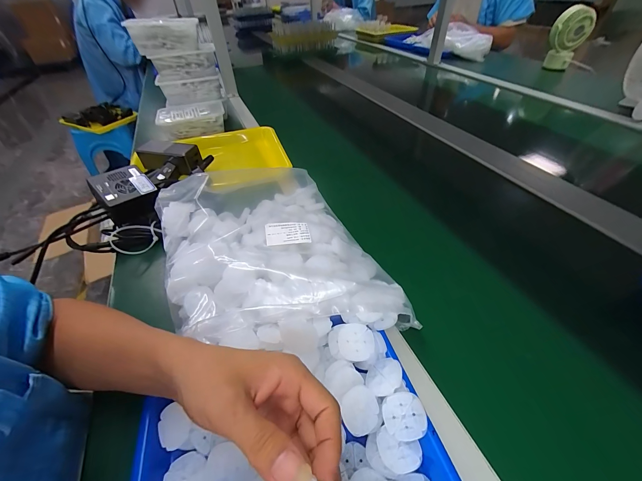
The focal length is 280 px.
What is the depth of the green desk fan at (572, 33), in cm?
105.0
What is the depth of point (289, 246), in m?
0.346
